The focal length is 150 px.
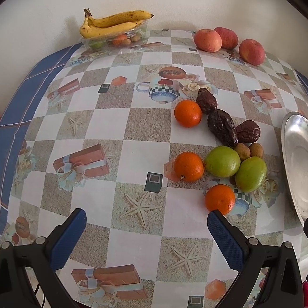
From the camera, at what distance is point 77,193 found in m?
0.180

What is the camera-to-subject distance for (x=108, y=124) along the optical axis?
21.8cm

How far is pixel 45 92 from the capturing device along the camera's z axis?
10.90 inches

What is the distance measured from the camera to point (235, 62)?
267 millimetres

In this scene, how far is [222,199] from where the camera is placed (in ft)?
0.458

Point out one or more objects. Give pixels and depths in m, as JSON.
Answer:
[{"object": "tablecloth", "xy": [86, 123], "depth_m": 0.224}]

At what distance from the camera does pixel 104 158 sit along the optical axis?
197mm

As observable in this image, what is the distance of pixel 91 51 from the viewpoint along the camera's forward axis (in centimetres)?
33.6

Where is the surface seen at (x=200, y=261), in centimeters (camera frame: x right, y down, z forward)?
(6.0, 13.1, 13.7)

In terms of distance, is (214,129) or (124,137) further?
(124,137)

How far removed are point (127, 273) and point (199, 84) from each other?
0.321 m

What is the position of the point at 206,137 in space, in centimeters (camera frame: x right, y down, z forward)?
(7.6, -2.4, 19.9)

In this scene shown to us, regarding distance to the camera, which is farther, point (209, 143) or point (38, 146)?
point (38, 146)

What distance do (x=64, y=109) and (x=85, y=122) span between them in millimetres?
74

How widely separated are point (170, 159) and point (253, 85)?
0.253 m

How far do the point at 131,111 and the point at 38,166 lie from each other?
19.5 cm

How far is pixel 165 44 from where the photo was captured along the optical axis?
308 mm

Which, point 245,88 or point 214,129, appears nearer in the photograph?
point 214,129
